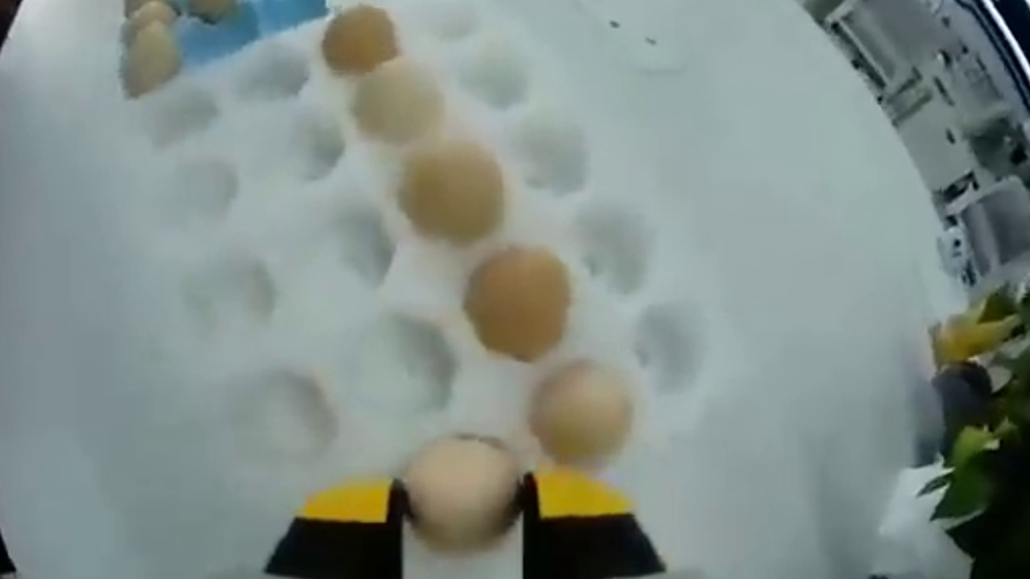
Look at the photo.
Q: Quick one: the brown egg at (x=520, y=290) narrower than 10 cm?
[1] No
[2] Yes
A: 2
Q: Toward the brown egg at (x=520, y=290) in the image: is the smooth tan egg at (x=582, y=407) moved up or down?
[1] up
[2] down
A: 1
